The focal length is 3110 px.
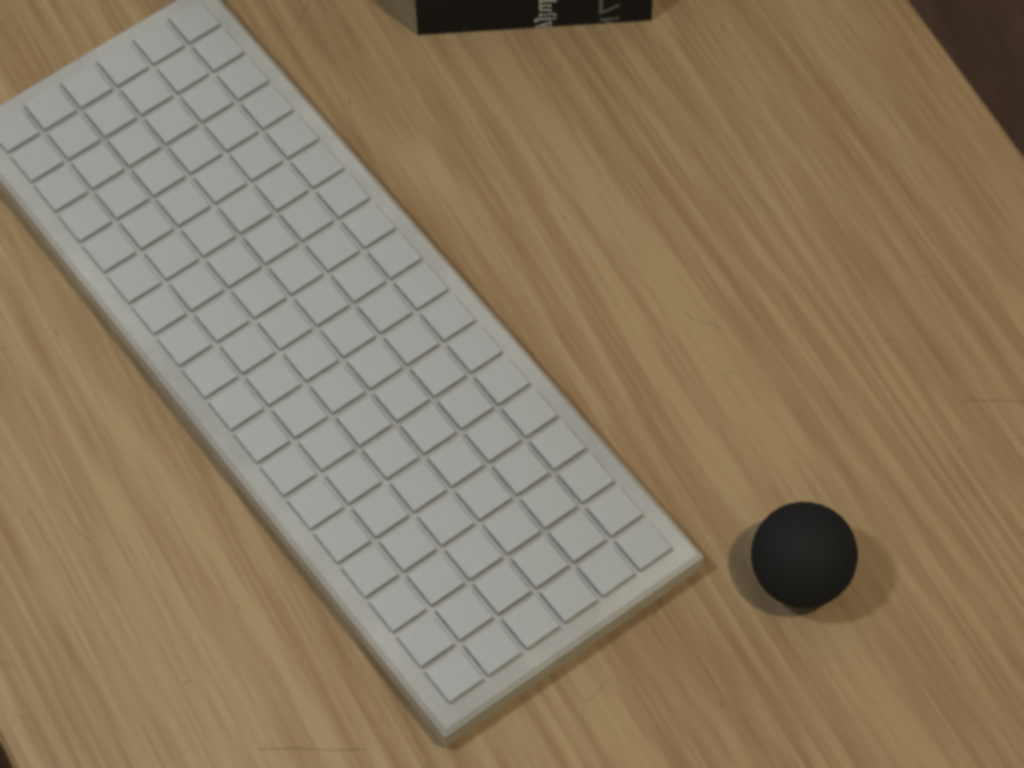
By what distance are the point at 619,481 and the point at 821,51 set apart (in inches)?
9.52

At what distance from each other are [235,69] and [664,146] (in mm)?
192

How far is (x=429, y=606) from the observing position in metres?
1.245

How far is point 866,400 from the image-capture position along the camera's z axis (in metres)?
1.305

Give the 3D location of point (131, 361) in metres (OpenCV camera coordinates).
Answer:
(-0.161, -0.010, 1.316)

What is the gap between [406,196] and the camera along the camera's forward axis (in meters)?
1.355

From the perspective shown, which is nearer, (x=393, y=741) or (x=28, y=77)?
(x=393, y=741)

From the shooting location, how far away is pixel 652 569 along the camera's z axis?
1.252 m

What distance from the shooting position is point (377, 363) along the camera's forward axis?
1296 mm

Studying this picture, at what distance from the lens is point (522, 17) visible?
54.69 inches

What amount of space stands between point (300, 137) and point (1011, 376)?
1.056 feet

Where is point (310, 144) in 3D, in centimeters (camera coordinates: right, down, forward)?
(-8.7, -10.4, 135.0)

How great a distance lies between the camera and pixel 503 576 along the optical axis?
124.8cm

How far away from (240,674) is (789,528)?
0.227 meters

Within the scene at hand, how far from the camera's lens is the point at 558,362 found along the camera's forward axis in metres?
1.315

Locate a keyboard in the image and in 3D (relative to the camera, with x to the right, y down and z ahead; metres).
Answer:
(335, 364), at (-0.074, -0.008, 1.299)

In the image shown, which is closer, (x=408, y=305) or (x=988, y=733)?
(x=988, y=733)
